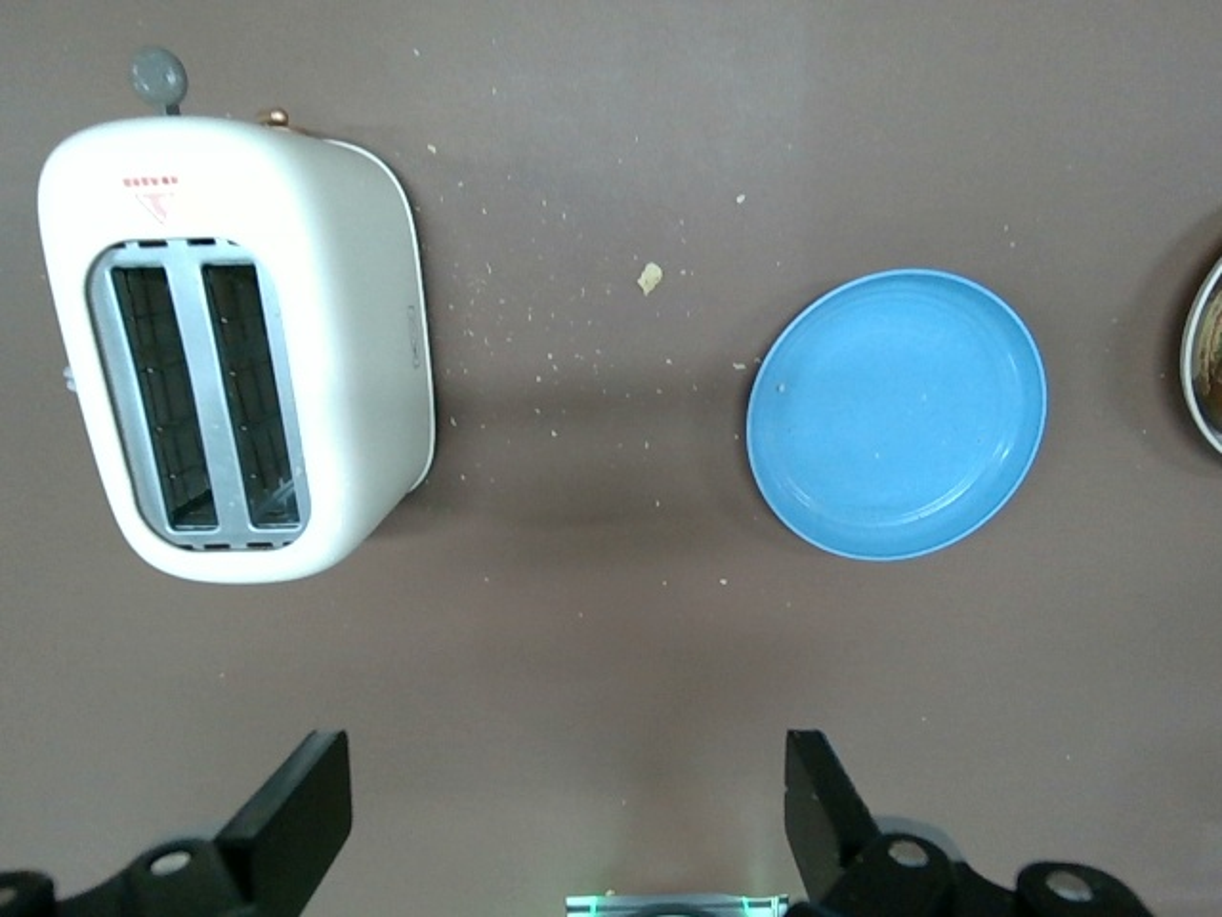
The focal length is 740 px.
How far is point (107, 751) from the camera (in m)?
0.604
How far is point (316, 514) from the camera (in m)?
0.364
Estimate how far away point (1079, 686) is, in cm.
57.8
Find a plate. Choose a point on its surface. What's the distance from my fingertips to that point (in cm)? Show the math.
Where the fingertips would meet: pixel (570, 746), depth: about 16.4 cm
Plate: pixel (898, 409), depth: about 50.7 cm
Forward = object depth - fingertip depth = 50.7 - 16.4 = 34.3 cm
Right of the fingertips: about 20.3 cm
Down from the fingertips: about -10.1 cm
Distance = sqrt(forward^2 + right^2 + down^2) = sqrt(34.3^2 + 20.3^2 + (-10.1)^2) = 41.1 cm
